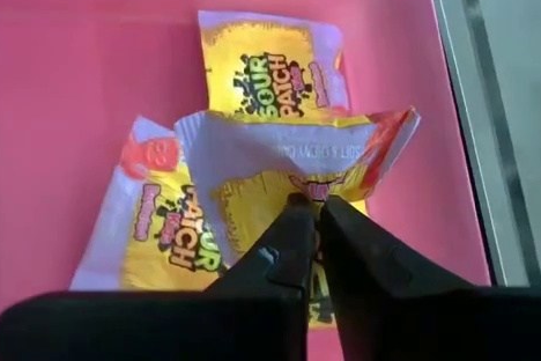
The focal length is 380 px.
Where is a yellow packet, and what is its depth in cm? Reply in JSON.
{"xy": [319, 157], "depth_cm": 10.1}
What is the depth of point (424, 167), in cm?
19.2
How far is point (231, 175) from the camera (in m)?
0.108
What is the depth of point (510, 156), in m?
1.451
